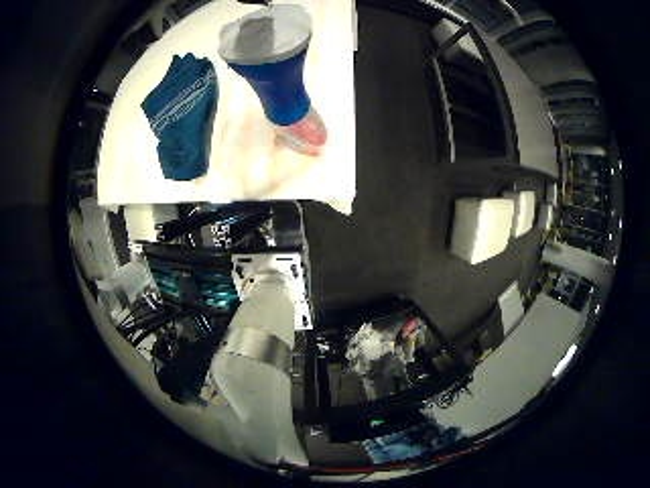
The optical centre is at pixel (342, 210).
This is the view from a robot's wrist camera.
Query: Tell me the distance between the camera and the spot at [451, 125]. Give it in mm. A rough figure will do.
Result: About 1004 mm
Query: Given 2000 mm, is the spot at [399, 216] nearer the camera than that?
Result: Yep
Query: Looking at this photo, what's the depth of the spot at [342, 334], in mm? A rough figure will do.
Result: About 830 mm
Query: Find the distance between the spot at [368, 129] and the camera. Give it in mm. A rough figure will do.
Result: About 952 mm
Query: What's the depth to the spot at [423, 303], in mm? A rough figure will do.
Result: About 1262 mm
